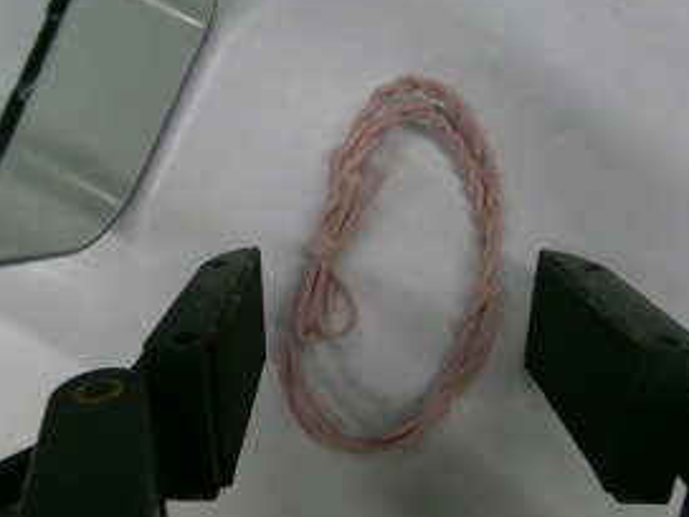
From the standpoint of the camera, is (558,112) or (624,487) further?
(558,112)

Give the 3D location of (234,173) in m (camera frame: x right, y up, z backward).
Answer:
(-0.022, 0.017, -0.111)

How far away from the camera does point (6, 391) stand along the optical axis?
11.7cm

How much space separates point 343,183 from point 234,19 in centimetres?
3.9

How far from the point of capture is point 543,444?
4.44 inches

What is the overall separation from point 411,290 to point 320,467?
0.042 metres

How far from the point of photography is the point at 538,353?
0.093m

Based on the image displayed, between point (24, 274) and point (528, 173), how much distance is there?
0.105 metres

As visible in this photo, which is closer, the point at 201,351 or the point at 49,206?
the point at 201,351

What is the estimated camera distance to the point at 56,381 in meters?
0.117

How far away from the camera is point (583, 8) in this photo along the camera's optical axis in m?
0.106

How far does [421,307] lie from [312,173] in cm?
3.5

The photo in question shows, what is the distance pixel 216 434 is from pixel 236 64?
0.241ft

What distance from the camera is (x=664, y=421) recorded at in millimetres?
68

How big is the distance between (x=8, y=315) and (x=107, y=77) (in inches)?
2.12

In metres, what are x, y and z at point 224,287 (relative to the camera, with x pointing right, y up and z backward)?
(-0.017, -0.004, -0.078)

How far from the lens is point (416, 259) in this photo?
11.1 centimetres

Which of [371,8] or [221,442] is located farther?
[371,8]

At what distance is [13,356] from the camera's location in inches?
4.59

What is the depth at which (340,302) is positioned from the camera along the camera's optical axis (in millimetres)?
112

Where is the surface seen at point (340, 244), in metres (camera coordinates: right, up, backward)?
(-0.001, 0.003, -0.111)
